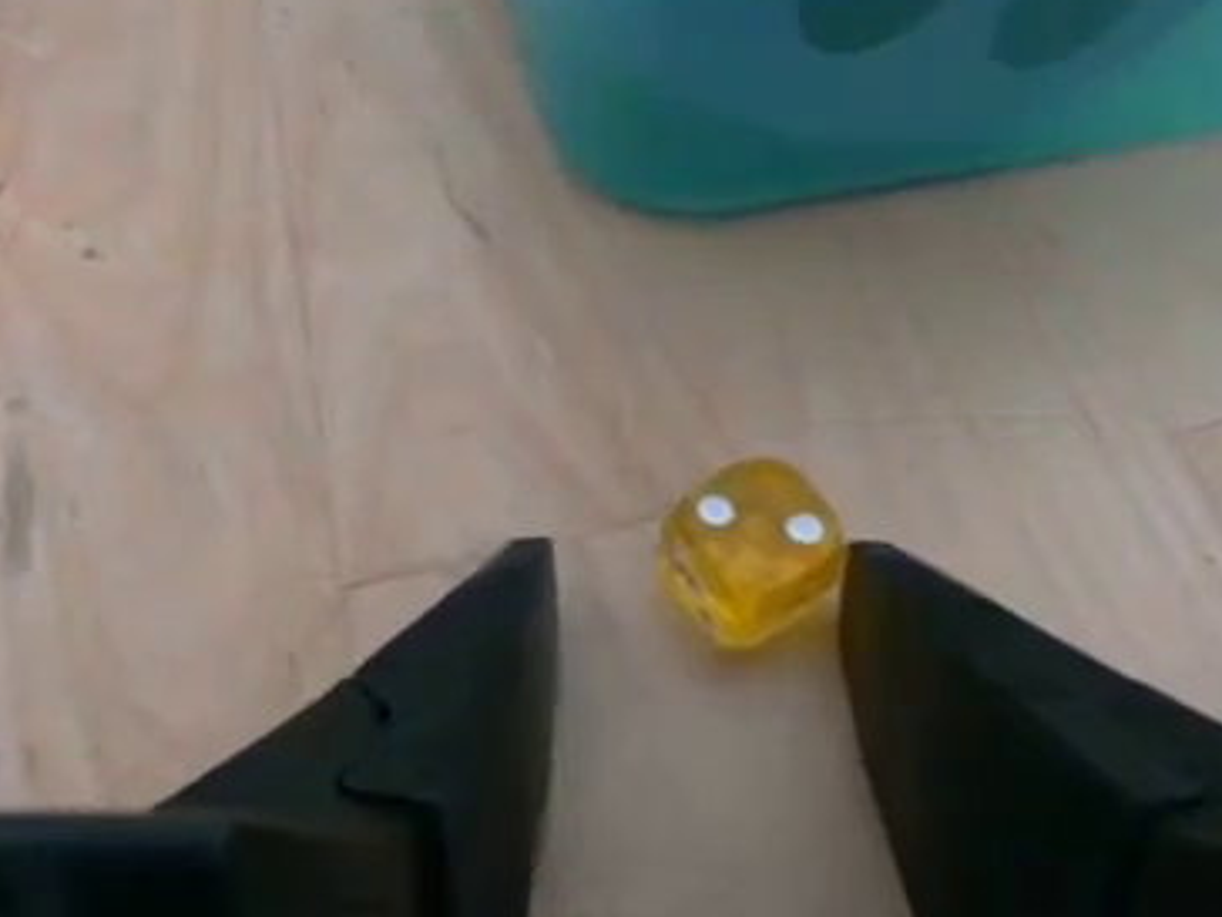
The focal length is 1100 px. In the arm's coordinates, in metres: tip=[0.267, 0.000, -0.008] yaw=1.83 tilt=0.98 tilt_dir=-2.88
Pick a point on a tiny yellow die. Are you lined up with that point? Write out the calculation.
Tiny yellow die: at (750, 549)
Spot straight below the gripper: (695, 597)
Offset right in the picture ~ 0.006 m
Offset up in the picture ~ 0.005 m
Picture right, in the arm's axes = (cos(yaw), sin(yaw)) = (cos(1.83), sin(1.83)) = (-0.256, 0.967)
Picture up, in the arm's axes = (-sin(yaw), cos(yaw)) = (-0.967, -0.256)
Move = offset right * picture right + offset up * picture up = 0.006 * (-0.256, 0.967) + 0.005 * (-0.967, -0.256) = (-0.006, 0.005) m
Target = tip + move = (0.267, 0.000) + (-0.006, 0.005) = (0.261, 0.005) m
Length of the move = sqrt((-0.006)**2 + 0.005**2) = 0.008 m
Lined up (within 0.02 m)? 0.008 < 0.02, so yes
